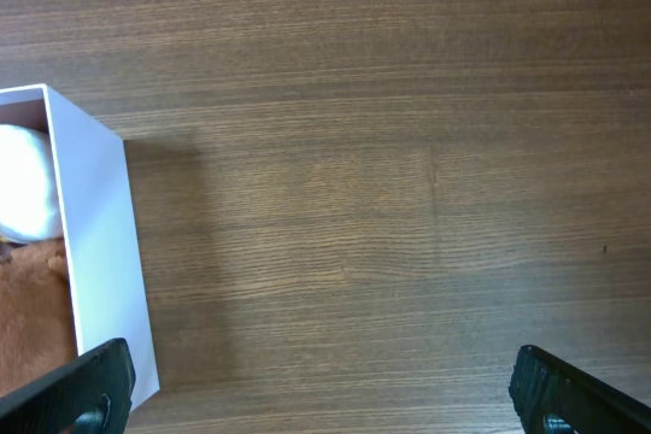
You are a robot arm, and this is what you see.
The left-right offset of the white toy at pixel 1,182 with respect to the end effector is 7.3 in to the left.
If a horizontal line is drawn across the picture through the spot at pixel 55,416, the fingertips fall above it.
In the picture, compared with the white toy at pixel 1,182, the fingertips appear lower.
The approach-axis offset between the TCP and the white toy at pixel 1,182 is 5.3 in.
